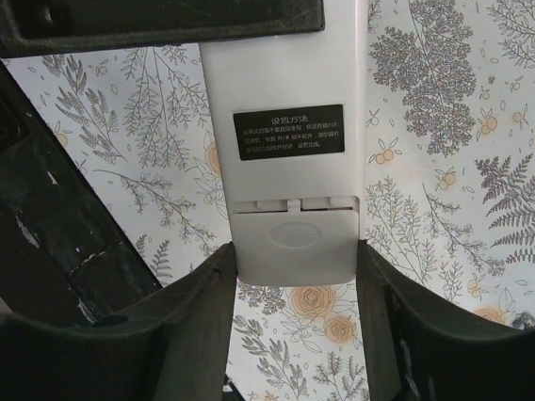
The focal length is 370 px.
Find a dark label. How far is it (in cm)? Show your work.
Location: (277, 134)
Edges: (237, 137), (343, 128)
Span in pixels = √((343 - 237)² + (137 - 128)²) = 106 px
Actual span ≈ 3.6 cm
Depth = focal length · actual span / span in pixels = 370 · 3.6 / 106 = 12.6 cm
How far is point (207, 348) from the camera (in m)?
0.092
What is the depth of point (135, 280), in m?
0.327
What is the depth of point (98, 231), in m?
0.317
